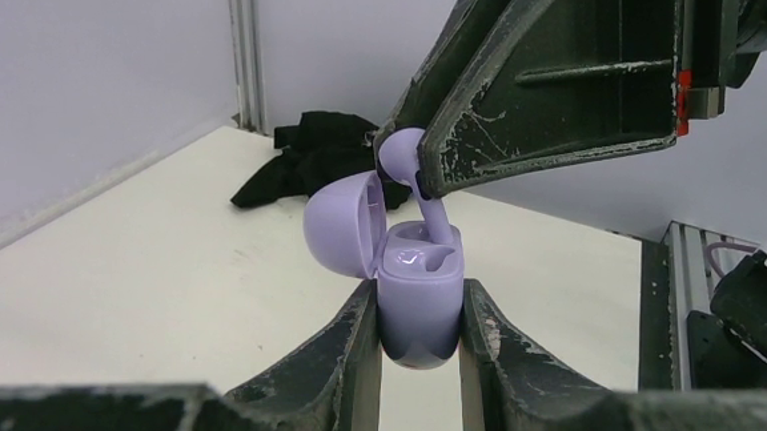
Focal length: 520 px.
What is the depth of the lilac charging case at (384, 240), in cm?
12.2
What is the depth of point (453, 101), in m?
0.126
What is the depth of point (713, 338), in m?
0.566
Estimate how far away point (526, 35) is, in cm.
13.1
